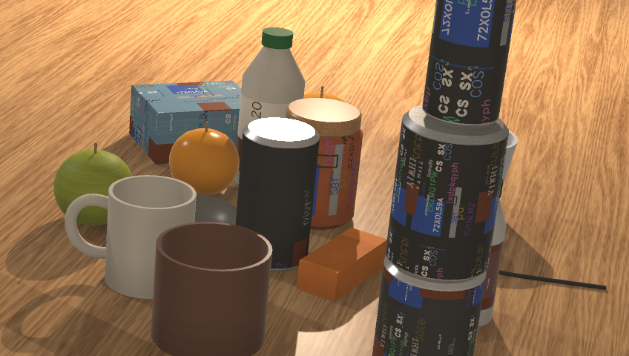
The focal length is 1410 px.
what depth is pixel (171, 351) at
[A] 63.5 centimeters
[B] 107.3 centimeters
B
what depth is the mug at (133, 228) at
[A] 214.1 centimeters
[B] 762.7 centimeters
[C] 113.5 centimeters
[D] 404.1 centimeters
C
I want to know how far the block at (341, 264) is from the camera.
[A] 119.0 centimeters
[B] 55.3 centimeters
A
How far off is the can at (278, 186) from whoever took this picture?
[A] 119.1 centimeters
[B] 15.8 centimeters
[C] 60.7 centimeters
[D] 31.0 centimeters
A
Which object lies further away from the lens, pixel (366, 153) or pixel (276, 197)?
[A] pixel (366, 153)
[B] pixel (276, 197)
A
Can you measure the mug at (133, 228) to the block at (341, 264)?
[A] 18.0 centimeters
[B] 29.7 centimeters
A
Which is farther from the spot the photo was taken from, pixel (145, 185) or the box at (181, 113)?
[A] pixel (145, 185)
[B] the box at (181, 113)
B
